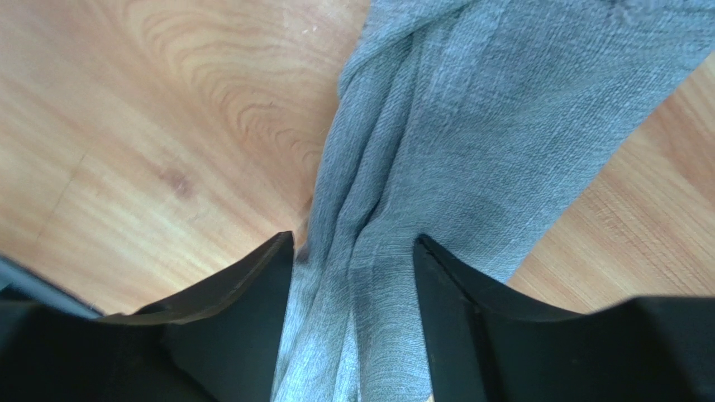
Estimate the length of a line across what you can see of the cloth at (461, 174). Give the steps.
True size: about 10.1 cm
Edges: (341, 76), (539, 238)
Apparent size = sqrt((539 - 341)^2 + (238 - 76)^2) = 256 px
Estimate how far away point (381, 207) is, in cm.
14.5
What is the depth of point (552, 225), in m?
0.144
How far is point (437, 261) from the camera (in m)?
0.111
